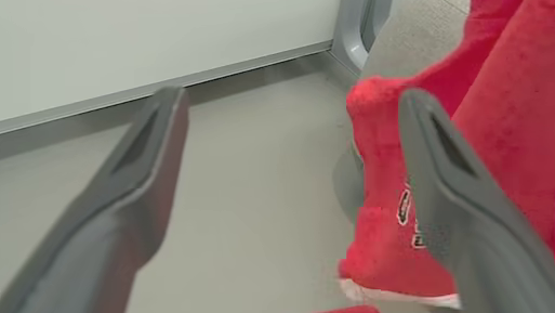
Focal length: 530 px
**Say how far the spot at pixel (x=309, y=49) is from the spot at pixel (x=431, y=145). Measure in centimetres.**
80 cm

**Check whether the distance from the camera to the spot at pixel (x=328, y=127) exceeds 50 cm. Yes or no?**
yes

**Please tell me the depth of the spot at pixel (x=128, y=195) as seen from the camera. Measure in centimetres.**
8 cm

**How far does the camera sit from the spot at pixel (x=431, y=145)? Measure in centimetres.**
9 cm

